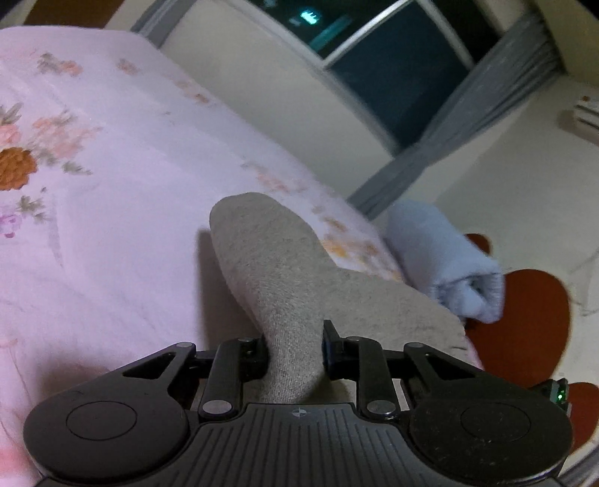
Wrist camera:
- the bed near 112,224 distance to camera: 20 cm
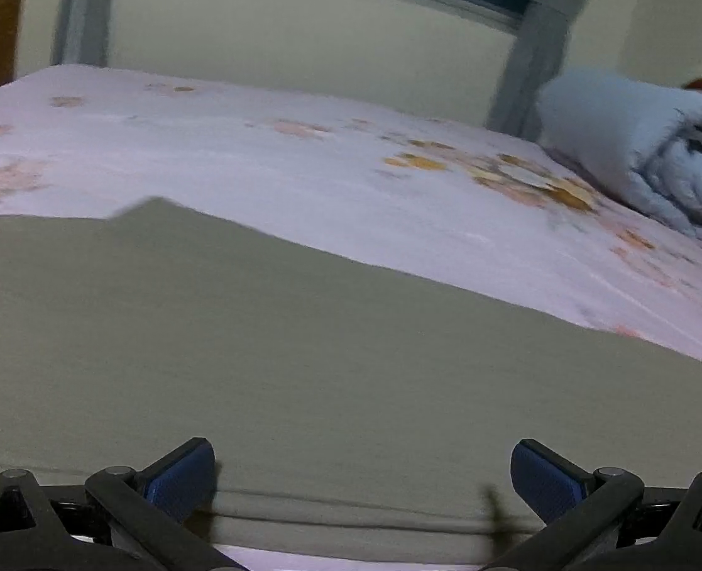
- the pink flowered sheet near 301,172 distance to camera: 53 cm
